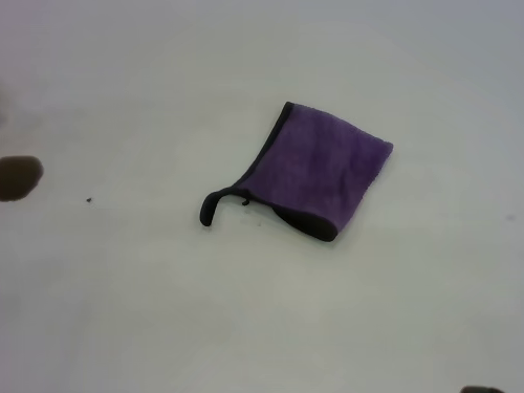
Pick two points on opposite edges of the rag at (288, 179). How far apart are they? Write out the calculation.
Actual size ~ 10.7 cm
Opposite edges: (254, 158), (352, 217)
Size in the image = sqrt((352 - 254)**2 + (217 - 158)**2) = 114 px
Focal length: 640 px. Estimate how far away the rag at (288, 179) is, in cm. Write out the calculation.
Depth = focal length * actual size / size in the image = 640 * 10.7 / 114 = 60.1 cm
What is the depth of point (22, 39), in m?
0.652
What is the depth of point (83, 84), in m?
0.624
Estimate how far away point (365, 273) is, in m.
0.532
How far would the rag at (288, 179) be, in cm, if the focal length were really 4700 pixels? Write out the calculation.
Depth = focal length * actual size / size in the image = 4700 * 10.7 / 114 = 441.1 cm
